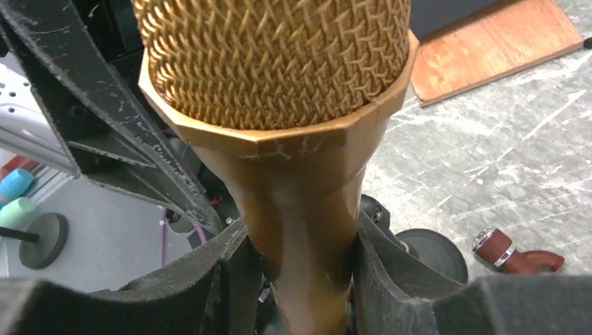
### Depth estimate for pixel column 367, row 85, please.
A: 22.4 cm
B: 12.4 cm
C: 40.6 cm
D: 6.8 cm
D: 6.8 cm

### Is pixel column 199, row 213 farther from the camera than pixel column 50, row 160, or is it the other way around?
A: pixel column 199, row 213
B: pixel column 50, row 160
B: pixel column 50, row 160

### Camera distance of pixel column 15, row 89?
A: 44.6 cm
B: 28.2 cm
A: 44.6 cm

